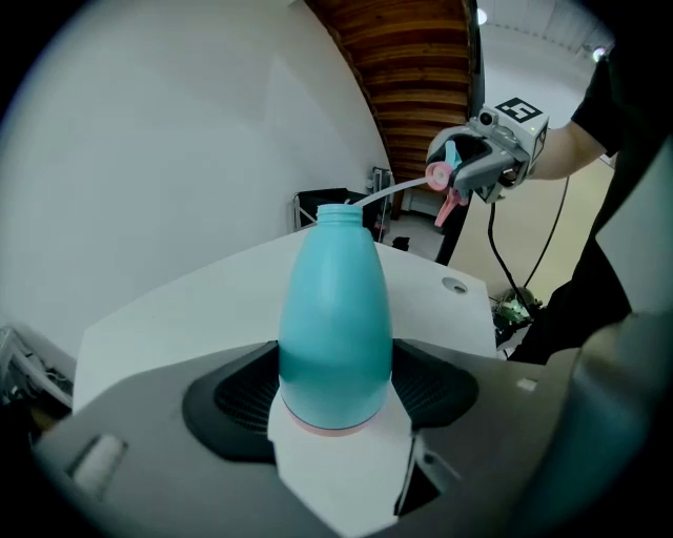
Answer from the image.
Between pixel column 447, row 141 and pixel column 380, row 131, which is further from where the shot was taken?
pixel column 380, row 131

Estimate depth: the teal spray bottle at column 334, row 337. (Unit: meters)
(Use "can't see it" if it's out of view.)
0.066

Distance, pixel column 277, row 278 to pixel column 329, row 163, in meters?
1.543

